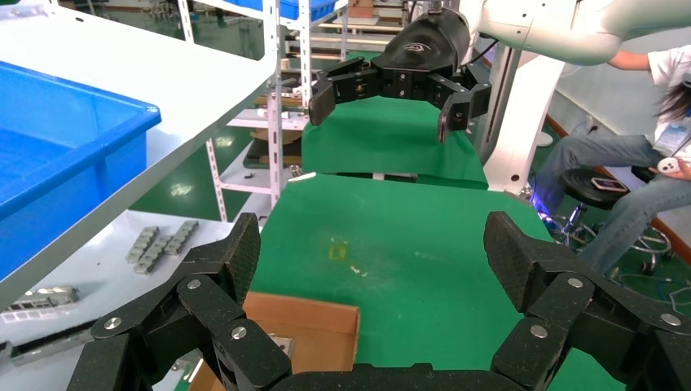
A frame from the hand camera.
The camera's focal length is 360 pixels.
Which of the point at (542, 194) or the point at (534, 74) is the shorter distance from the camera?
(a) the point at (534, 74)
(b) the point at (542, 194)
a
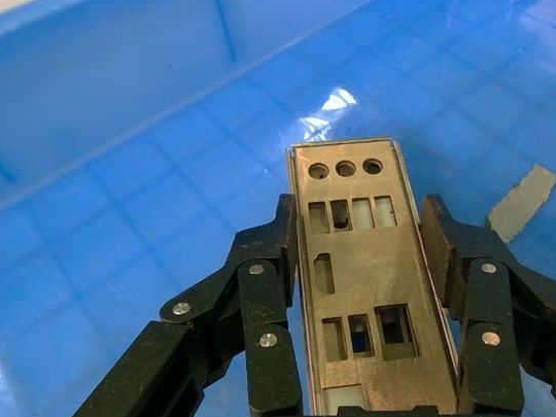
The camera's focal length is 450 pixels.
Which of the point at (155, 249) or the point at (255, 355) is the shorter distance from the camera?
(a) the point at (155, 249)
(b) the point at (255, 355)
b
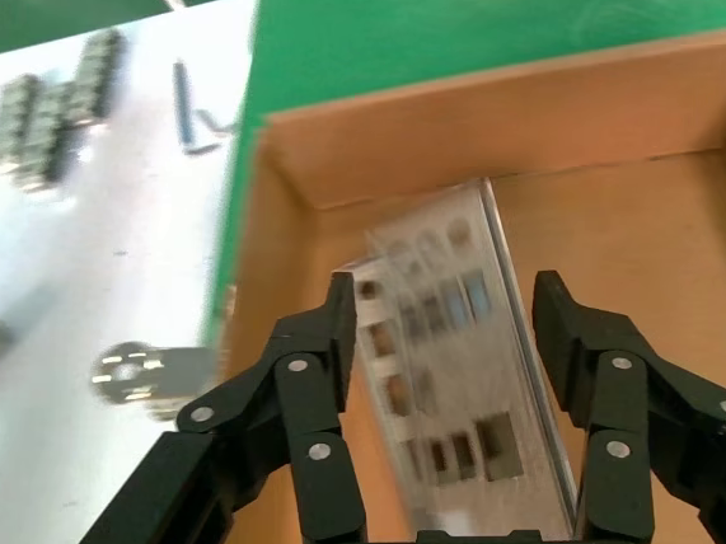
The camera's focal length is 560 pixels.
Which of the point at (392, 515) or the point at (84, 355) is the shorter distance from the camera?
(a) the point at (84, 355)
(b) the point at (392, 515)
b
